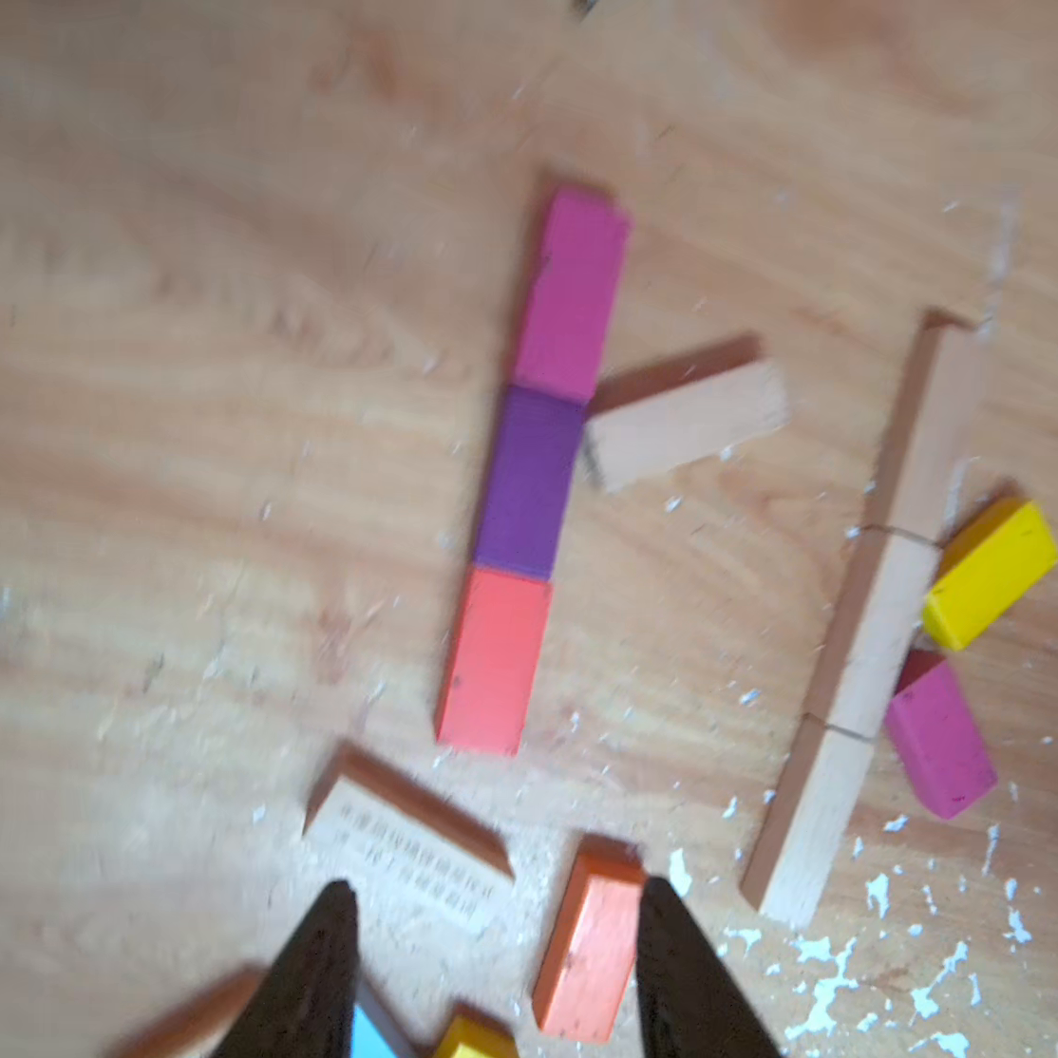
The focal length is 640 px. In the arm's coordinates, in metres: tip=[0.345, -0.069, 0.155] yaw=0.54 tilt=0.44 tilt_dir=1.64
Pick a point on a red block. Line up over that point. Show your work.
Red block: pixel (497, 661)
Spot straight below the gripper: (415, 665)
Offset right in the image ≈ 0.027 m
Offset up in the image ≈ 0.004 m
Image right, in the arm's axes = (cos(yaw), sin(yaw)) = (cos(0.54), sin(0.54)) = (0.858, 0.514)
Image up, in the arm's axes = (-sin(yaw), cos(yaw)) = (-0.514, 0.858)
Move = offset right × image right + offset up × image up = 0.027 × (0.858, 0.514) + 0.004 × (-0.514, 0.858) = (0.021, 0.017) m
New position = tip + move = (0.345, -0.069) + (0.021, 0.017) = (0.366, -0.052) m
Length of the move = √(0.021² + 0.017²) = 0.027 m
Lined up already (within 0.02 m)? 0.027 ≥ 0.02, so no
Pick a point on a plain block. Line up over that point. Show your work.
Plain block: pixel (685, 424)
Spot straight below the gripper: (415, 665)
Offset right in the image ≈ 0.095 m
Offset up in the image ≈ 0.082 m
Image right, in the arm's axes = (cos(yaw), sin(yaw)) = (cos(0.54), sin(0.54)) = (0.858, 0.514)
Image up, in the arm's axes = (-sin(yaw), cos(yaw)) = (-0.514, 0.858)
Move = offset right × image right + offset up × image up = 0.095 × (0.858, 0.514) + 0.082 × (-0.514, 0.858) = (0.039, 0.119) m
New position = tip + move = (0.345, -0.069) + (0.039, 0.119) = (0.384, 0.050) m
Length of the move = √(0.039² + 0.119²) = 0.125 m
Lined up already (within 0.02 m)? 0.125 ≥ 0.02, so no
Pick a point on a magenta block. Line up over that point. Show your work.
Magenta block: pixel (937, 740)
Spot straight below the gripper: (415, 665)
Offset right in the image ≈ 0.209 m
Offset up in the image ≈ -0.035 m
Image right, in the arm's axes = (cos(yaw), sin(yaw)) = (cos(0.54), sin(0.54)) = (0.858, 0.514)
Image up, in the arm's axes = (-sin(yaw), cos(yaw)) = (-0.514, 0.858)
Move = offset right × image right + offset up × image up = 0.209 × (0.858, 0.514) + (-0.035) × (-0.514, 0.858) = (0.197, 0.077) m
New position = tip + move = (0.345, -0.069) + (0.197, 0.077) = (0.542, 0.008) m
Length of the move = √(0.197² + 0.077²) = 0.212 m
Lined up already (within 0.02 m)? 0.212 ≥ 0.02, so no
